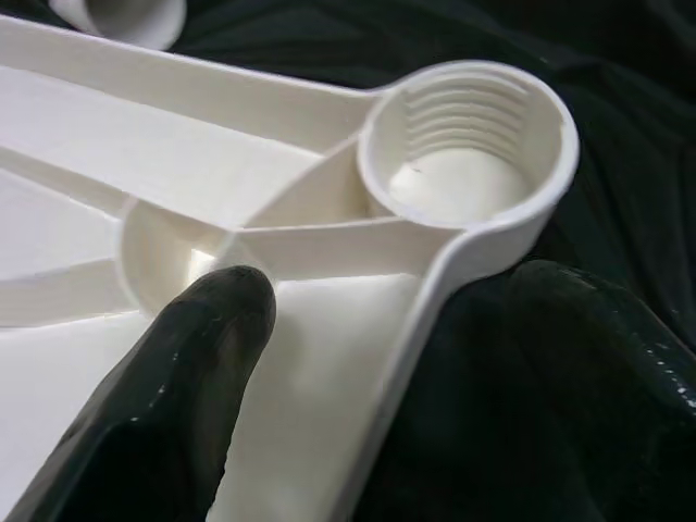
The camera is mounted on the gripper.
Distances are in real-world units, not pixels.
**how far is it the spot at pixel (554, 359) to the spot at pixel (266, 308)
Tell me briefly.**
Roughly 0.057 metres in a straight line.

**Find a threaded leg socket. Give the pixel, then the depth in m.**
(468, 140), 0.142 metres

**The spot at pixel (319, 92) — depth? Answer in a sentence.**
It's 0.140 metres away.

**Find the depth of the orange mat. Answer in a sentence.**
I can't see the orange mat here.

